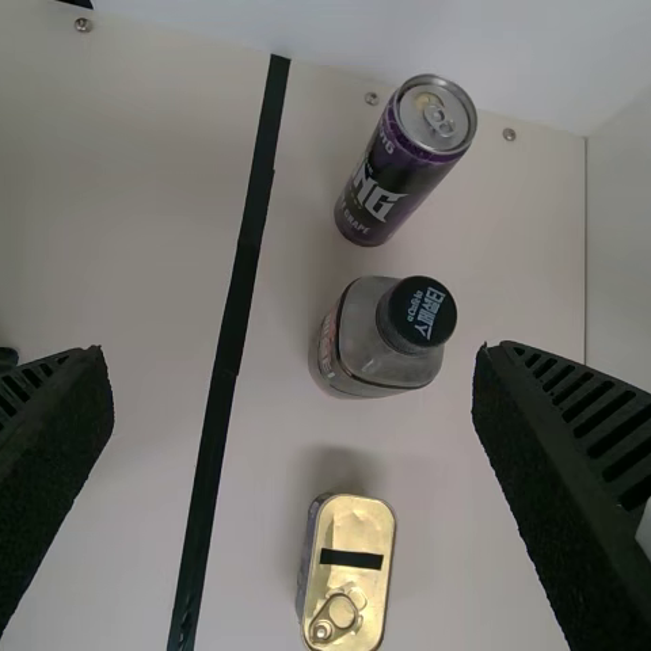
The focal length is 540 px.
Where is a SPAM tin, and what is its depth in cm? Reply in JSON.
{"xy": [349, 570], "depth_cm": 35.2}
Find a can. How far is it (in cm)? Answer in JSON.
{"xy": [391, 170], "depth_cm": 34.2}
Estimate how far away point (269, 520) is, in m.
0.39
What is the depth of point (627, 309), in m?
0.44
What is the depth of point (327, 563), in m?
0.35
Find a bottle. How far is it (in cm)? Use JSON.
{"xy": [372, 356], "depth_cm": 29.9}
